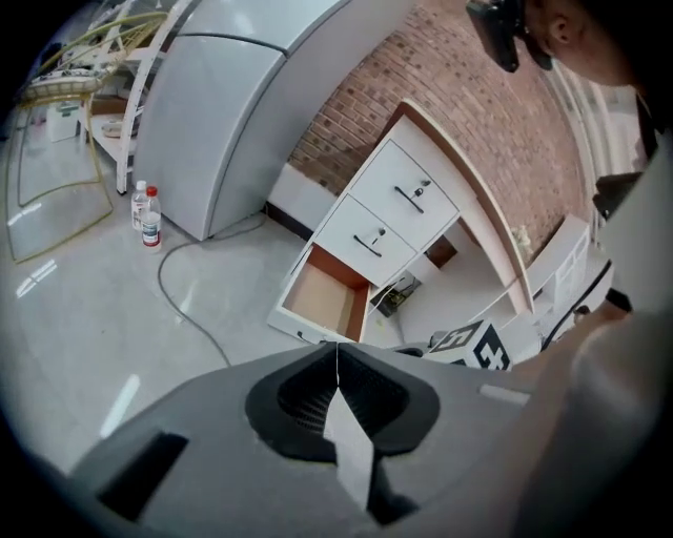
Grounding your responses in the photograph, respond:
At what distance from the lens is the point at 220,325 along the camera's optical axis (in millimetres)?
397

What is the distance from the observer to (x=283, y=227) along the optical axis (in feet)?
3.312

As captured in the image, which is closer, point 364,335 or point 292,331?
point 292,331

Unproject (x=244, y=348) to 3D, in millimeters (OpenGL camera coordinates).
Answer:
(-270, -240, -398)

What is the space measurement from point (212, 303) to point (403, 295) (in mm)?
1195

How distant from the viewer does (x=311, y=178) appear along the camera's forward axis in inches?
35.43

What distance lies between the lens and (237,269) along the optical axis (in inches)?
22.52

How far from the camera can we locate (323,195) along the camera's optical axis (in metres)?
0.920

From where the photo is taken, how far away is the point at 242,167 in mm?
466

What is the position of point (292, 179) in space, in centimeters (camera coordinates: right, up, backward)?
(-26.5, 52.6, -87.2)

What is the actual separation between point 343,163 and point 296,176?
0.952 ft

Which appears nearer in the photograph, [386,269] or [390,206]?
[390,206]

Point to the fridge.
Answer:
[209,117]

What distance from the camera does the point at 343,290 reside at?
696 millimetres

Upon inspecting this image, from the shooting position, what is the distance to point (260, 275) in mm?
630

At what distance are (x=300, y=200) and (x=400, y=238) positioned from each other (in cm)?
69.7

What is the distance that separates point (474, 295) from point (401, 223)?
0.662 meters

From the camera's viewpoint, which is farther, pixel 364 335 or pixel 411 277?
pixel 411 277
